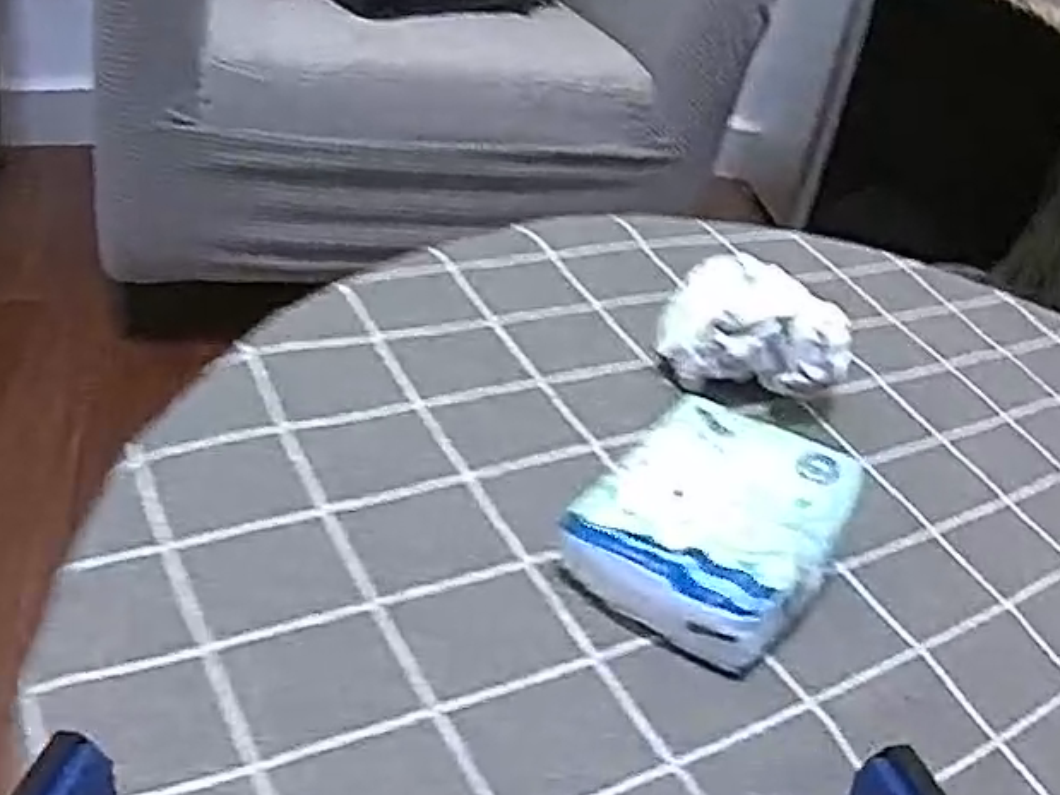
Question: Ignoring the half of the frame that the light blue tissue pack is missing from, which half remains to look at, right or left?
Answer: right

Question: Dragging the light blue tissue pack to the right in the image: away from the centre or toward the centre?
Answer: away from the centre

